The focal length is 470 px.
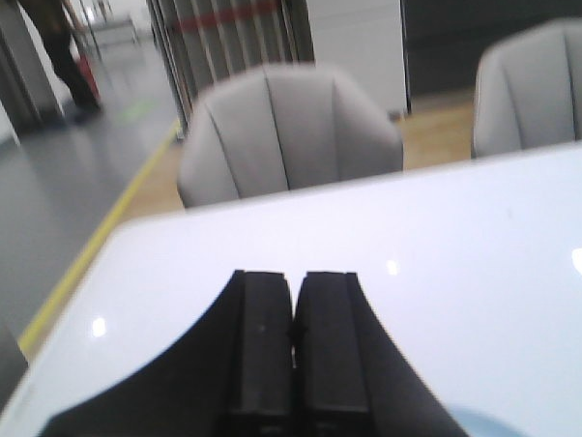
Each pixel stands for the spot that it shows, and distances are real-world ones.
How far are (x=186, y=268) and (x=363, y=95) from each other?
58.9 cm

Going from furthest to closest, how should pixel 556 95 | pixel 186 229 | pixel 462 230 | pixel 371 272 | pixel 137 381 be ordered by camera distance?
pixel 556 95 → pixel 186 229 → pixel 462 230 → pixel 371 272 → pixel 137 381

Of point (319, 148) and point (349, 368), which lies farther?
point (319, 148)

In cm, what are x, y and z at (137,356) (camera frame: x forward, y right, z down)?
(55.9, -17.7, 15.9)

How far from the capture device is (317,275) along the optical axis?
108mm

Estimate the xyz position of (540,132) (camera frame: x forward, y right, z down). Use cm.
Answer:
(97.6, 51.5, -17.7)

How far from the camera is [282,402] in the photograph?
0.244 ft

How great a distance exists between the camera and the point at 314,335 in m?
0.088

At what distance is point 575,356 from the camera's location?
17.39 inches

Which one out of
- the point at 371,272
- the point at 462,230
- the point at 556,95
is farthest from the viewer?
the point at 556,95

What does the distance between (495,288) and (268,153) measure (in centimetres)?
67.0

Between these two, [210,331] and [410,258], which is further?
[410,258]

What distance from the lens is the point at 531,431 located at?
1.273 feet

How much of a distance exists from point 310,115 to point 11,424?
801 millimetres

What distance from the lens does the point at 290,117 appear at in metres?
1.087

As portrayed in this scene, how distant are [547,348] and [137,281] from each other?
526mm

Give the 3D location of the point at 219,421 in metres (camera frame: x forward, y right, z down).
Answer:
(0.069, -0.010, 0.028)

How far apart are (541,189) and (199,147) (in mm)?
667

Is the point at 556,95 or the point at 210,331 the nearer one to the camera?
the point at 210,331

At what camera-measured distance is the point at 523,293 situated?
1.726 feet

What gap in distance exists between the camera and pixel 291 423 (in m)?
0.073

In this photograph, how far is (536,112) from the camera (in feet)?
3.172

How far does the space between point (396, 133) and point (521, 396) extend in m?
0.680
